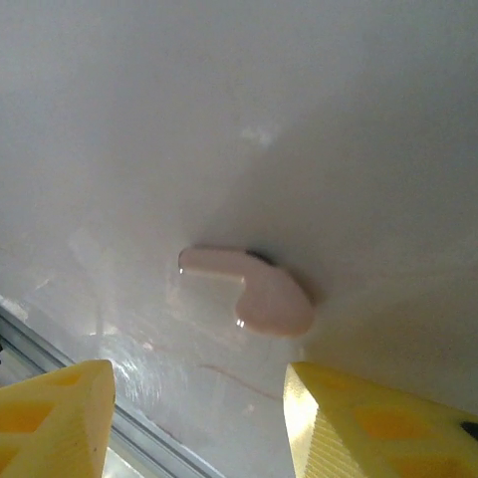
So how far away from us is the pale pink earbud @ (272, 306) in this picture? No need to be exact. Tell me briefly.
About 80 mm.
how much to move the arm left or right and up or down so it lines up with the pale pink earbud @ (272, 306)
No need to be exact. Tell me briefly.
Roughly 15 mm to the right and 24 mm up.
